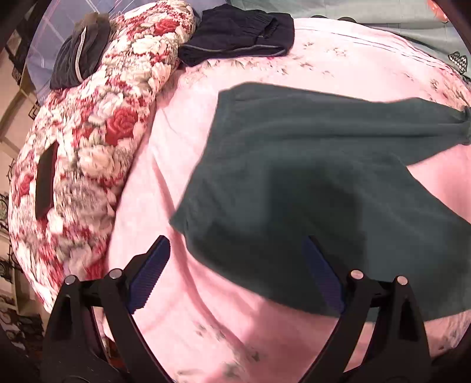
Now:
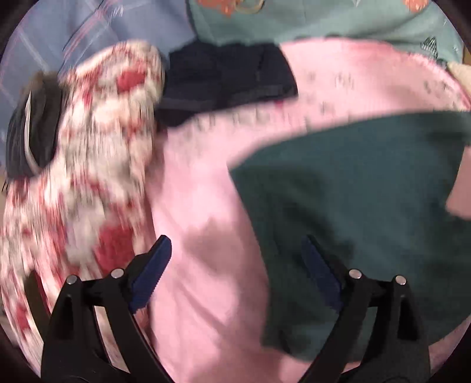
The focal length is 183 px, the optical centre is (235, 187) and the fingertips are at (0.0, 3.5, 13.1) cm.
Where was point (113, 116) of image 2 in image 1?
[146, 48]
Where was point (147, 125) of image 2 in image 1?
[169, 56]
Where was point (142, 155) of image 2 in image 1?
[160, 73]
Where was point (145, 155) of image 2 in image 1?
[162, 74]
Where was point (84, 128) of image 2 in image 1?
[124, 53]
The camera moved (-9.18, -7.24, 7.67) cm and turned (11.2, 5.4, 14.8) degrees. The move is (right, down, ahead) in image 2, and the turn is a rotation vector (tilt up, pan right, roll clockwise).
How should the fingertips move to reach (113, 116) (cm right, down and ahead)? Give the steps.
Match in image 1: (146, 48)
Lens distortion: too large to triangulate
Depth: about 20.8 cm
Right of the camera: about -17.9 cm
Down from the camera: about -10.4 cm
From the fingertips = (right, down, depth) - fingertips = (-17.9, -10.4, 20.8) - (0.0, 3.5, 13.1) = (-17.9, -13.9, 7.7) cm
Between the fingers? no
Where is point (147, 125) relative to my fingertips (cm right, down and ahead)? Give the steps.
Match in image 1: (169, 56)
Lens distortion: too large to triangulate
Depth: about 26.3 cm
Right of the camera: about -14.6 cm
Down from the camera: about -10.3 cm
From the fingertips = (right, down, depth) - fingertips = (-14.6, -10.3, 26.3) - (0.0, 3.5, 13.1) = (-14.6, -13.8, 13.2) cm
Between the fingers? no
